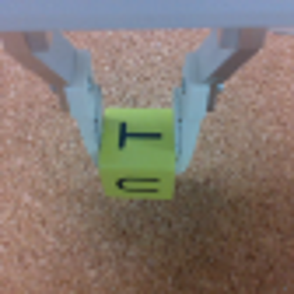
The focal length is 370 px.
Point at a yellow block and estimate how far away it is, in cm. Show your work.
Position in the image: (138, 155)
Endpoints: (99, 154), (173, 154)
Apparent span = 173 - 99 = 74 px
True span ≈ 3.7 cm
Distance from the camera = focal length · true span / apparent span = 370 · 3.7 / 74 = 18.5 cm
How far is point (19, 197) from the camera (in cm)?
22.9
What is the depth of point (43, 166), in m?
0.24
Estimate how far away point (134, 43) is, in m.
0.30
